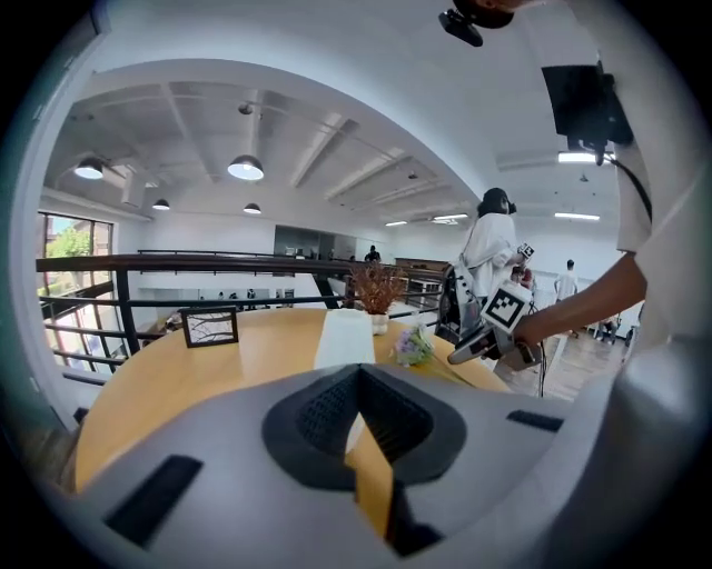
**Roughly how far is the spot at (284, 155) from the spot at (475, 178) in the actual scene, in feet? Digits only.**
13.0

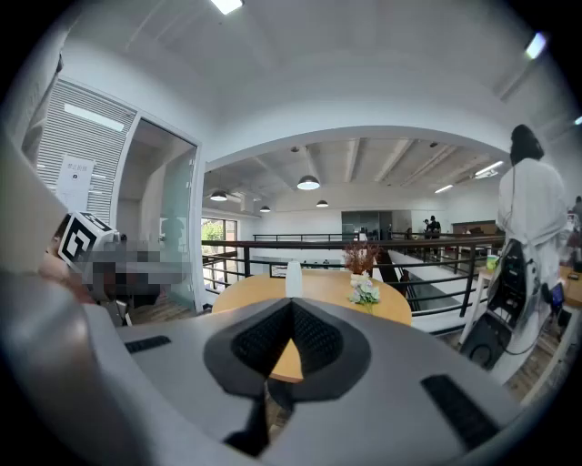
**Roughly how far is the spot at (235, 298) from the spot at (365, 177) in the actual scene, in feet? Digits only.**
19.5

